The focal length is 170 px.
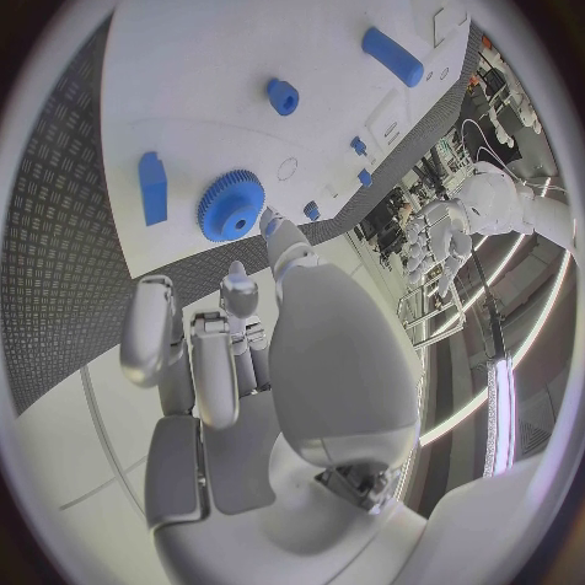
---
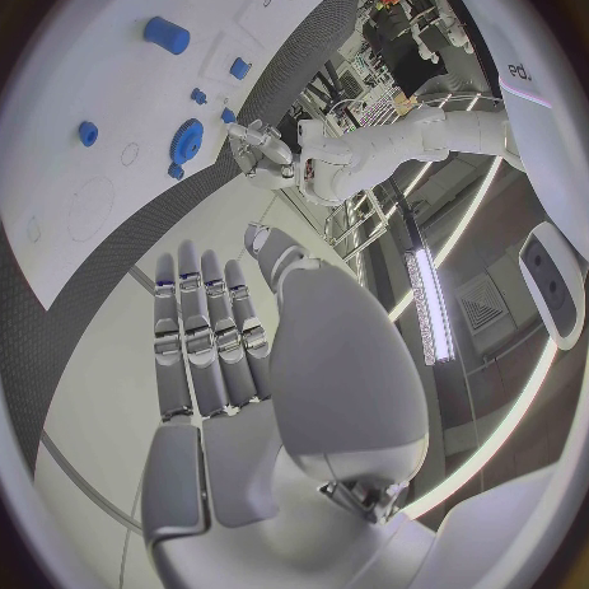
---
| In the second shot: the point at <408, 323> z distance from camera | 240.7 cm. |
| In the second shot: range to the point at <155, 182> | 20.1 cm. |
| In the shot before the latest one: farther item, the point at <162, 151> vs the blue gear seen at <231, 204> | The blue gear seen at <231, 204>. |
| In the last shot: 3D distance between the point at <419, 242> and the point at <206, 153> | 78.9 cm. |
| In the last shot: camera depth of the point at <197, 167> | 30.7 cm. |
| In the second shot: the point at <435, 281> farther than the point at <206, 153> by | 24.8 cm. |
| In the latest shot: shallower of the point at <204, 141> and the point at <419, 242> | The point at <204, 141>. |
